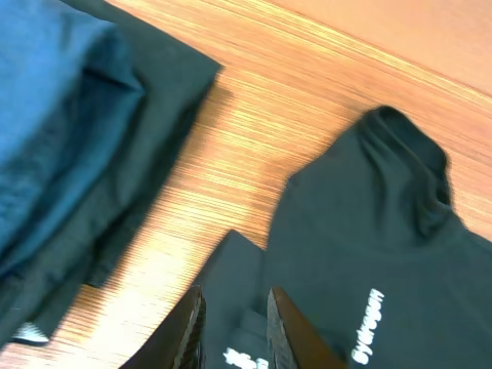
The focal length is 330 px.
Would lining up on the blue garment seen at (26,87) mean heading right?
nope

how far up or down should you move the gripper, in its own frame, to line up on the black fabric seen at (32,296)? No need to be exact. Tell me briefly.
It's 7 cm down.

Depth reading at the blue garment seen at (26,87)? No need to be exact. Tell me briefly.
It's 18 cm away.

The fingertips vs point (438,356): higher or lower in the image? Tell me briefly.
In the image, the fingertips appear higher than point (438,356).

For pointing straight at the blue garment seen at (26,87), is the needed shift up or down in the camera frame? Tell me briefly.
Looks like up.

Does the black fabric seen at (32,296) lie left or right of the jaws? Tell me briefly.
Left, no doubt.

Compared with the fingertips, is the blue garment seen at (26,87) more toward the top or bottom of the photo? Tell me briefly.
The blue garment seen at (26,87) is nearer the top of the photo than the fingertips.

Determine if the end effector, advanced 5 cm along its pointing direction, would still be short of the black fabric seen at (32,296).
yep

